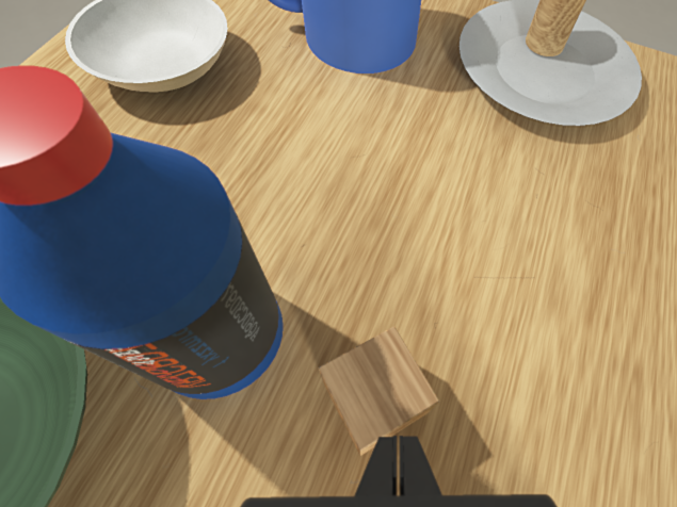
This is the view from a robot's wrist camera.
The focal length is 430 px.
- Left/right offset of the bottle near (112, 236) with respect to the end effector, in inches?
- Left 2.9 inches
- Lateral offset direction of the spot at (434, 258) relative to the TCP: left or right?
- Right
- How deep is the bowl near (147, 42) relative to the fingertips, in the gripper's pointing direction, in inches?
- 7.2 inches
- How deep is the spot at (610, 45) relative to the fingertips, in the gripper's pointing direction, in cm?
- 21.3 centimeters
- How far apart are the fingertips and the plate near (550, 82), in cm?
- 30.8 centimeters
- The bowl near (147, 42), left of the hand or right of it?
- Left
